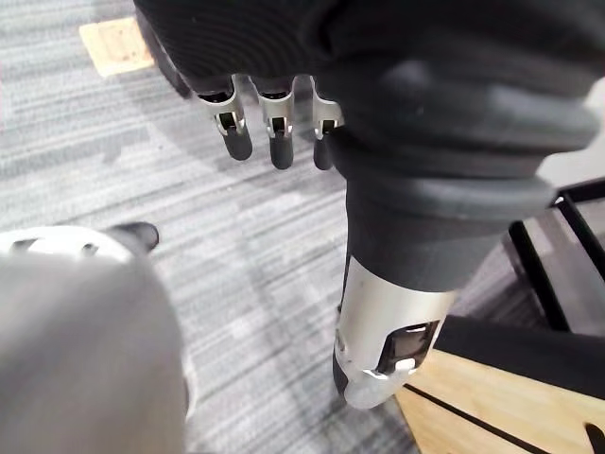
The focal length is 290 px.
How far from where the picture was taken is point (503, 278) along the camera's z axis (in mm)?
903

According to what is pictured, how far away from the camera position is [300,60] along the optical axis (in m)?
0.072

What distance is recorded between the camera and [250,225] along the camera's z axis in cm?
68.0

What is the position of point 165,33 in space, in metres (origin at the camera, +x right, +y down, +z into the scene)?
(-0.039, -0.054, 0.077)

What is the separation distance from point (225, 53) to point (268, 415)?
71.2 cm

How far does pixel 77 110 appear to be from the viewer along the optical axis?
1.953 feet

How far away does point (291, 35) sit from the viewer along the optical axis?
6.4 cm

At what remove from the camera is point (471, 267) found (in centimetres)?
7.7

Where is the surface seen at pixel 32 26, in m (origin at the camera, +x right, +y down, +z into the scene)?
(-0.586, -0.442, 0.586)

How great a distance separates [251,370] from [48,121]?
66.3cm

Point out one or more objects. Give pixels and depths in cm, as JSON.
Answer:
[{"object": "striped grey floor", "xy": [142, 217], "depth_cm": 60.6}]

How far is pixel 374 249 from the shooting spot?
0.078 meters

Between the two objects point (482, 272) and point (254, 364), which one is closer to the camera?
point (254, 364)

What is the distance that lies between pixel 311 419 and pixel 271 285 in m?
0.319

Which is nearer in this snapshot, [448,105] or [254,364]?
[448,105]

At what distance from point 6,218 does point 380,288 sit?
28.89 inches

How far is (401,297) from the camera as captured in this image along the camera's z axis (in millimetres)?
82

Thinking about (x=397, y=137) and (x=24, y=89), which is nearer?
(x=397, y=137)
